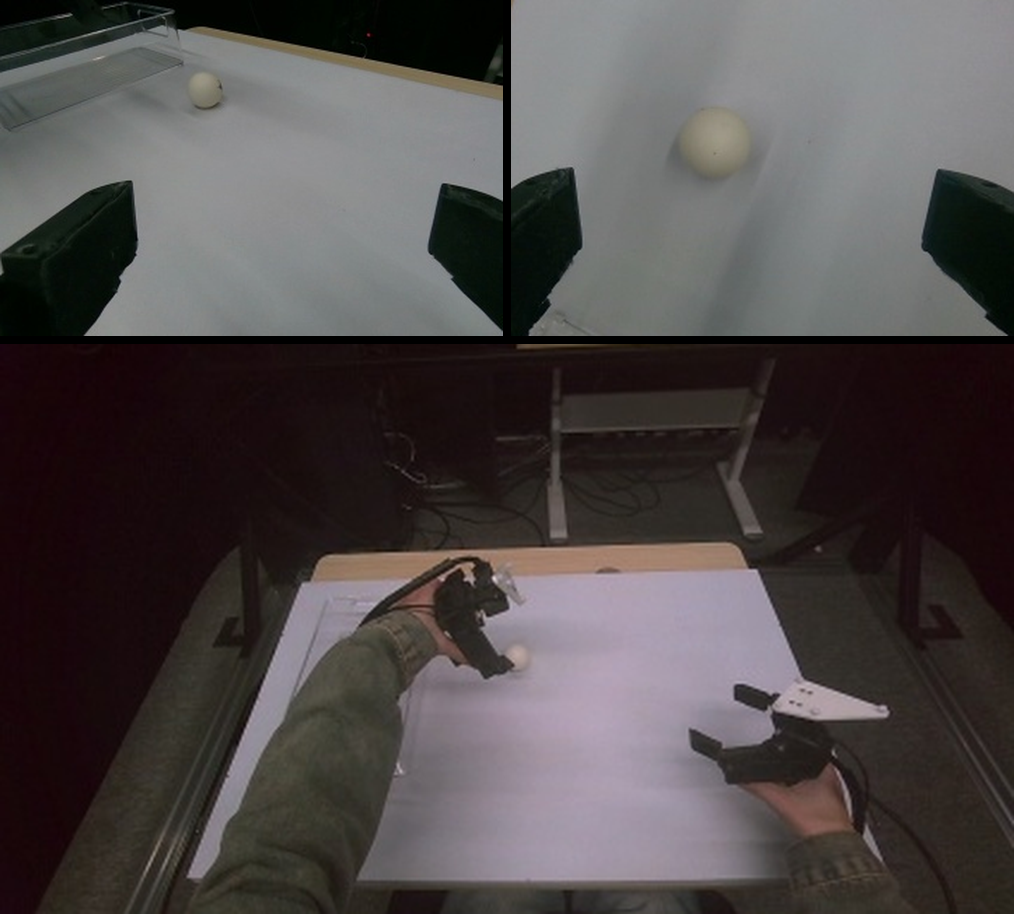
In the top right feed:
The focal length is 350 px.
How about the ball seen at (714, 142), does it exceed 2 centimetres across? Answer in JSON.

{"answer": true}

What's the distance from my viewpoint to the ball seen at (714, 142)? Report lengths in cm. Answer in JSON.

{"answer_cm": 18.6}

